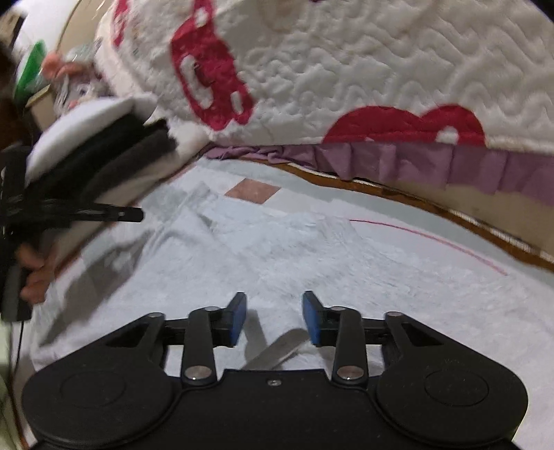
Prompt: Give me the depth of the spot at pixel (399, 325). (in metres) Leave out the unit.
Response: 0.078

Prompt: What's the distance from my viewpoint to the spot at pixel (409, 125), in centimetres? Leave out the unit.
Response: 21.2

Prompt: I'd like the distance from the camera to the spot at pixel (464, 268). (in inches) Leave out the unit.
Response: 7.3

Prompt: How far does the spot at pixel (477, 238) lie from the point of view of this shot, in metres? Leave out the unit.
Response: 0.203

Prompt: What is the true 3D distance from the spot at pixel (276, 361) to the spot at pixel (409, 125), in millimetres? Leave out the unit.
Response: 243

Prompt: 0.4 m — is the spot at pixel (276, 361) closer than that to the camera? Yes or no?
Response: Yes.

